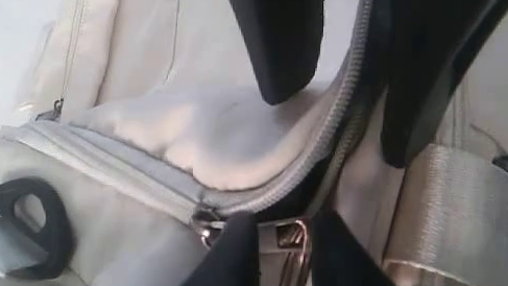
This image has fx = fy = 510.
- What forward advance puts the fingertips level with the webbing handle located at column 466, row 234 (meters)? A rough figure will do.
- approximately 0.02 meters
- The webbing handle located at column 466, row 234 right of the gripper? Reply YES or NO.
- YES
